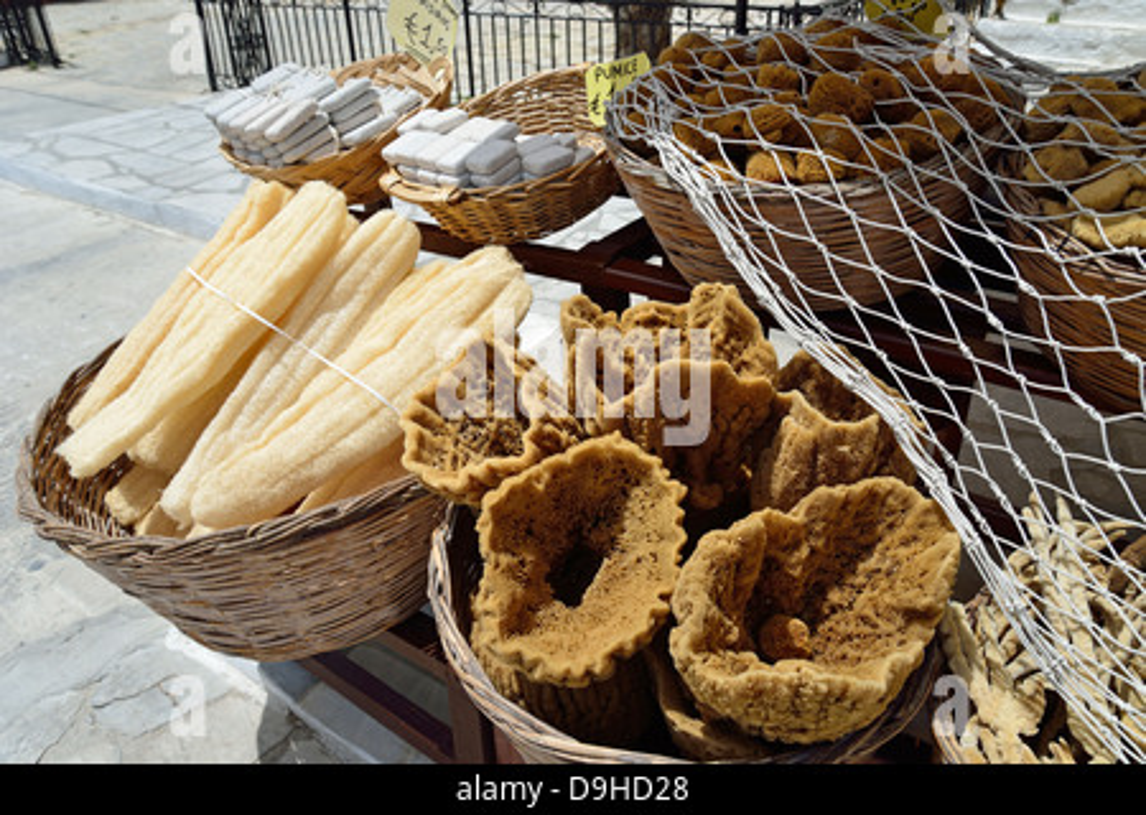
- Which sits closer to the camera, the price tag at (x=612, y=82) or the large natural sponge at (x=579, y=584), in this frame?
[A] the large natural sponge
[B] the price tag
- A
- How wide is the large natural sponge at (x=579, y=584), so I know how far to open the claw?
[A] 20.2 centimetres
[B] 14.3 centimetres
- B
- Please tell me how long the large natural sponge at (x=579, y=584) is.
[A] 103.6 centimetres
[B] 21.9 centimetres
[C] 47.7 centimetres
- B
